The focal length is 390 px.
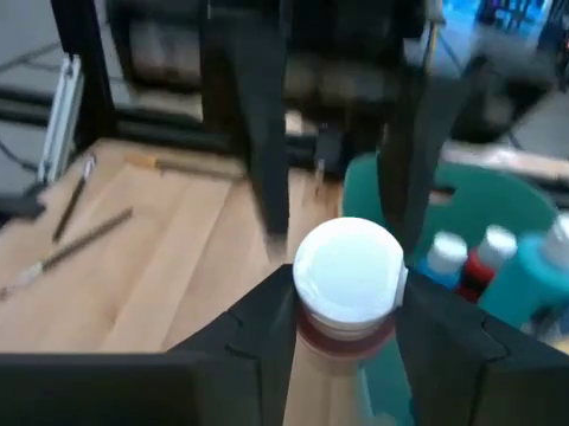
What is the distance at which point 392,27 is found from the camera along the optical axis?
0.503ft

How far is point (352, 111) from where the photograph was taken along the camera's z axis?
0.560 feet

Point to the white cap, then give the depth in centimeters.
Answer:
(349, 275), 8.7 centimeters

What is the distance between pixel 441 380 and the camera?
7.1 centimetres

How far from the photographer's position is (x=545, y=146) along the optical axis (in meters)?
2.648

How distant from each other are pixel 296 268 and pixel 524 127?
3.421m

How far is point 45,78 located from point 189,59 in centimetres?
300.9

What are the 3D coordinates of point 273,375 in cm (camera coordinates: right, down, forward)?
(-0.2, 3.1, 7.2)

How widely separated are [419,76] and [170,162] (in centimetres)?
41.6

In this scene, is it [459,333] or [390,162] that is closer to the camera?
[459,333]

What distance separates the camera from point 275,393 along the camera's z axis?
0.244ft

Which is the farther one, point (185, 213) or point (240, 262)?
point (185, 213)

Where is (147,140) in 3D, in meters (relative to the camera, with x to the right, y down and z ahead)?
(-0.187, -0.100, 0.544)

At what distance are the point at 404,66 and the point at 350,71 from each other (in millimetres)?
23

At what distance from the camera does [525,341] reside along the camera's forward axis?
0.197 ft

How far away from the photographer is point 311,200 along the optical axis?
0.489m

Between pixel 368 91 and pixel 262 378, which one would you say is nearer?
pixel 262 378

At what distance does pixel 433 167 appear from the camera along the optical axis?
14.2 cm
